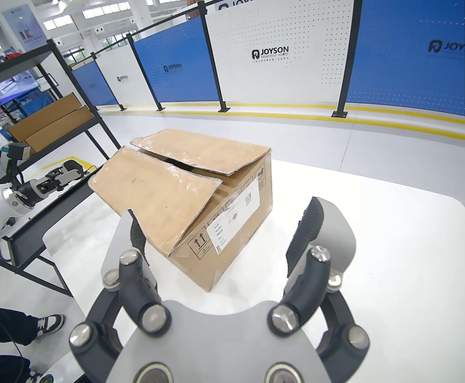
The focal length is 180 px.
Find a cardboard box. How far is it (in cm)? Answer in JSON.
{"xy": [199, 196], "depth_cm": 24.1}
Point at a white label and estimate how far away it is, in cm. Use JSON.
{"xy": [226, 225], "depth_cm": 28.3}
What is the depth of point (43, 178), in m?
0.41
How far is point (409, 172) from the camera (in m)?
1.15
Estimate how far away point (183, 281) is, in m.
0.35
